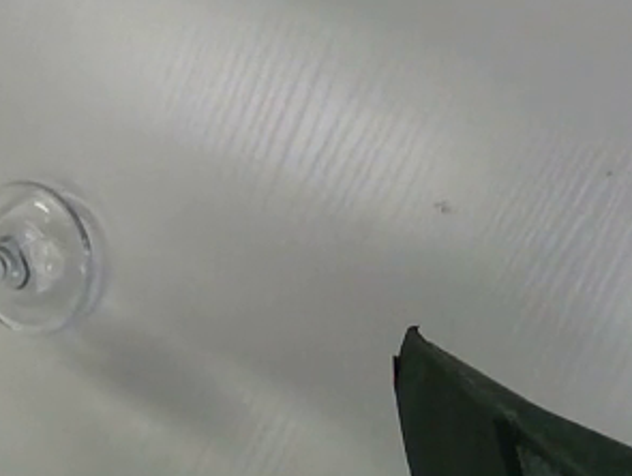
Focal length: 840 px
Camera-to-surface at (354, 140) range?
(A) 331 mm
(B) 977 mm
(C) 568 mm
A
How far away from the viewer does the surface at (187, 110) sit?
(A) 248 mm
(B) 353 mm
B
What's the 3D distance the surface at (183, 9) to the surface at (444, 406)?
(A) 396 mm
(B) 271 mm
B
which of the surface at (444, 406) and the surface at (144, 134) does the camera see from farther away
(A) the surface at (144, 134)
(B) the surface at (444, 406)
A
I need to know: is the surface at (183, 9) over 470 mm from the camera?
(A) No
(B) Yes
A
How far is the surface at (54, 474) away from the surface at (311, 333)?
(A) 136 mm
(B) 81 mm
A
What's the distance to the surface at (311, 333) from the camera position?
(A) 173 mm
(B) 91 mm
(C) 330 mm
C
